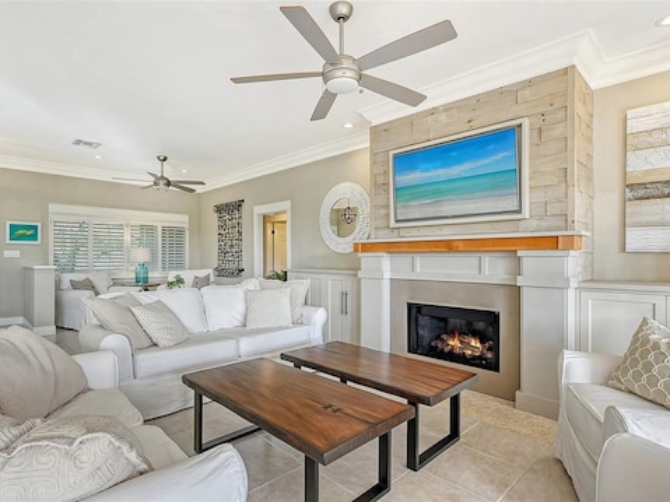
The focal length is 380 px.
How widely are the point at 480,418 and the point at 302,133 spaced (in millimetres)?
3559

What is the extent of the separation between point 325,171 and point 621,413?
14.6 feet

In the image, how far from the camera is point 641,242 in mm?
2997

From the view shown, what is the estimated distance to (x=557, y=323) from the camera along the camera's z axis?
9.44ft

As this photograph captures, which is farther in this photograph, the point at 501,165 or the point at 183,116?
the point at 183,116

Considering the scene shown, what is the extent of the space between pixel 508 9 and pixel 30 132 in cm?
521

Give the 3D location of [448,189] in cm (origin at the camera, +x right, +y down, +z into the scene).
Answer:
(101, -56, 347)

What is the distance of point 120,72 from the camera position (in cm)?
302

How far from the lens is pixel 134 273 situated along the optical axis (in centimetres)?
698

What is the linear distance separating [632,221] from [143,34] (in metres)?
3.83

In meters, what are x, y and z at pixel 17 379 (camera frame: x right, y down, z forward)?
(-1.35, 0.55, 1.54)

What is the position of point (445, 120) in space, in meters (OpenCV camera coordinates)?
(0.99, -1.18, 3.50)

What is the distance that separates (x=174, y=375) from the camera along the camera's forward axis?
2.83 m

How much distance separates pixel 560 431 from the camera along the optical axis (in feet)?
7.21

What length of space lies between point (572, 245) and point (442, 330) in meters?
1.41

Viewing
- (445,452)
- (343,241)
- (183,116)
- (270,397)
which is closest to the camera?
(270,397)

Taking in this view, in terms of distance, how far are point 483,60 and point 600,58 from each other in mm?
854

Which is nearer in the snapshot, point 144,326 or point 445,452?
point 445,452

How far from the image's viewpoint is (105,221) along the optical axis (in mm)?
6760

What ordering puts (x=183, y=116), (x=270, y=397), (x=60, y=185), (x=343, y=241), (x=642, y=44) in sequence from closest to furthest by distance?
1. (x=270, y=397)
2. (x=642, y=44)
3. (x=183, y=116)
4. (x=343, y=241)
5. (x=60, y=185)

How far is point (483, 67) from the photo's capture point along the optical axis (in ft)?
10.2

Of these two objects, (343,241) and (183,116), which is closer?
(183,116)

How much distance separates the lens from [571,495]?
193 centimetres
